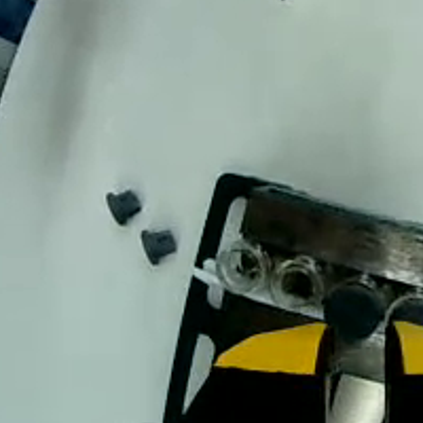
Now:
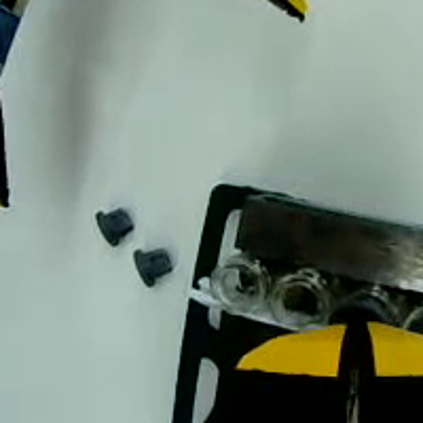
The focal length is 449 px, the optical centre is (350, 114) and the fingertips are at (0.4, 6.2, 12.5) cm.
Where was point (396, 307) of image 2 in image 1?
[382, 294]
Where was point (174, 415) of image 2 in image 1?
[169, 391]
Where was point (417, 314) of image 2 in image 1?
[400, 301]
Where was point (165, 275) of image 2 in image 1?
[169, 255]
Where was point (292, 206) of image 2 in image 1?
[292, 197]
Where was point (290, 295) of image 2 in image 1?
[288, 279]
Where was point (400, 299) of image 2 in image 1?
[386, 287]
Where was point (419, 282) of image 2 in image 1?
[404, 273]
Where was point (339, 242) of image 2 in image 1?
[333, 233]
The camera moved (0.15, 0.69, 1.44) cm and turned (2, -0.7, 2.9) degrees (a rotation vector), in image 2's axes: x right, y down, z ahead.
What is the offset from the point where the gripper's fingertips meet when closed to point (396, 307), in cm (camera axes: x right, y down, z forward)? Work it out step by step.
Match in image 1: (382, 294)
Lens distortion: too large to triangulate
Estimated depth ≈ 14.0 cm
Right of the camera ≈ 1.5 cm
Down from the camera ≈ 6.5 cm
From the fingertips = (right, down, depth) − fingertips = (1.5, 6.5, 14.0) − (0.4, 6.2, 12.5) = (1.1, 0.3, 1.5) cm
Between the fingers? maybe
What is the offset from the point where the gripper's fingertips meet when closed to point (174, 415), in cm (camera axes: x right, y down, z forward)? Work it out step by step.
Match in image 1: (169, 391)
Lens distortion: too large to triangulate
Estimated depth ≈ 17.4 cm
Right of the camera ≈ -8.8 cm
Down from the camera ≈ 15.0 cm
From the fingertips = (right, down, depth) − fingertips = (-8.8, 15.0, 17.4) − (0.4, 6.2, 12.5) = (-9.2, 8.8, 4.9) cm
Between the fingers? no
